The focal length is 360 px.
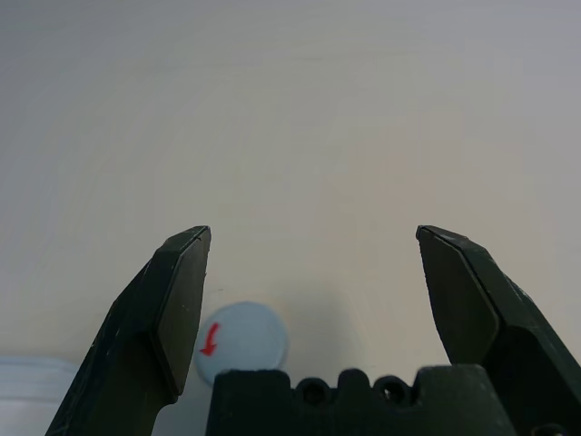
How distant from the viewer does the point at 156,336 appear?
75 millimetres

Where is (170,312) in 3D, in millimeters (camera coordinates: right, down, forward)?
(-26, 22, 83)

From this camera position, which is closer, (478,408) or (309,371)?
(478,408)

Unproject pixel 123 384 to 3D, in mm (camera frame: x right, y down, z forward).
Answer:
(-31, 33, 69)

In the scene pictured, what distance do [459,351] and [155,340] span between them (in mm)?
77

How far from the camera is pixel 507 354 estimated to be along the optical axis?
0.262ft

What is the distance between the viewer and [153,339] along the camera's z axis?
7.5 cm

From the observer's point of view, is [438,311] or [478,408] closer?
[478,408]

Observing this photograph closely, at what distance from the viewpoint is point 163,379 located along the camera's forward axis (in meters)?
0.083

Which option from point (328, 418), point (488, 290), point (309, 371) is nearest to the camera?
point (328, 418)

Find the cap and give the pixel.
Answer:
(241, 342)

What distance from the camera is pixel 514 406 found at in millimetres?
78

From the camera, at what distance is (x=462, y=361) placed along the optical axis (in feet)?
0.303

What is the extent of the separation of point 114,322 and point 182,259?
0.024m

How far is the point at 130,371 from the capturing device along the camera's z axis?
72 mm

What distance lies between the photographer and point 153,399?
8.0 centimetres
